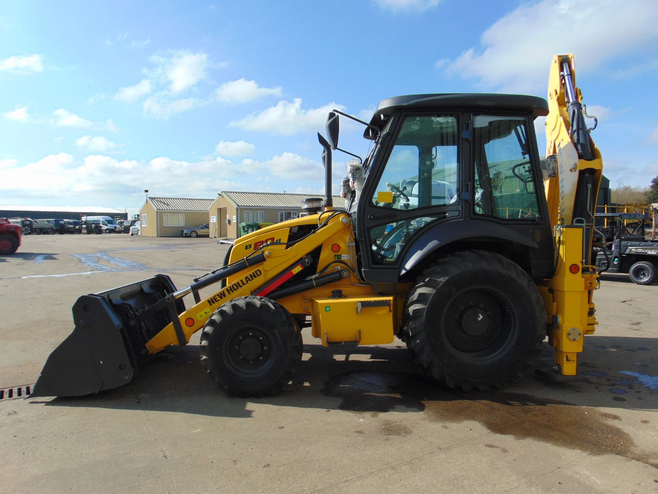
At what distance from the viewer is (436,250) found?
4.36 m

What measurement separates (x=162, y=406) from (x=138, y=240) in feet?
109

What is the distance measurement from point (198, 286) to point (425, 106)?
9.55ft

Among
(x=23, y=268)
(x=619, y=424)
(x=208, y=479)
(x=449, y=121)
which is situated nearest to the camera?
(x=208, y=479)

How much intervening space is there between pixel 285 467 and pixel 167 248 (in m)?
24.2

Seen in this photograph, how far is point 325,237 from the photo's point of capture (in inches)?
185

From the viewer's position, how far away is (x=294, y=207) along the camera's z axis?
42938 millimetres

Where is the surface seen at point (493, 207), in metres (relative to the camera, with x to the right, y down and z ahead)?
(1.61, -0.38, 4.44)

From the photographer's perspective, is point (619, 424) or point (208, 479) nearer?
point (208, 479)

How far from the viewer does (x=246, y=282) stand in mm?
4656

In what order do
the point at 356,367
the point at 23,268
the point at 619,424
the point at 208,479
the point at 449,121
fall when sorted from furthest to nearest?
the point at 23,268
the point at 356,367
the point at 449,121
the point at 619,424
the point at 208,479

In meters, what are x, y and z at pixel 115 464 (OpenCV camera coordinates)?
(-1.46, 1.49, 3.11)

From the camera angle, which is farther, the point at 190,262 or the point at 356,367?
the point at 190,262

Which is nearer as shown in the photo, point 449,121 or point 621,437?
point 621,437

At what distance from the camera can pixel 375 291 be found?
462 cm

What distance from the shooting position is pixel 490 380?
424 centimetres

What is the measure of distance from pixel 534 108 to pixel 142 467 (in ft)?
14.8

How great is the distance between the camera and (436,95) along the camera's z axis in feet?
14.1

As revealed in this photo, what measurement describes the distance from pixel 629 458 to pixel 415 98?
3324 millimetres

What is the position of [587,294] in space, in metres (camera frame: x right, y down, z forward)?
(2.46, 0.46, 4.32)

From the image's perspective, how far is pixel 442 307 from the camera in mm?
4137

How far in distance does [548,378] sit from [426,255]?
1.96 m

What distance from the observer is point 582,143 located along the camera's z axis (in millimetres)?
4656
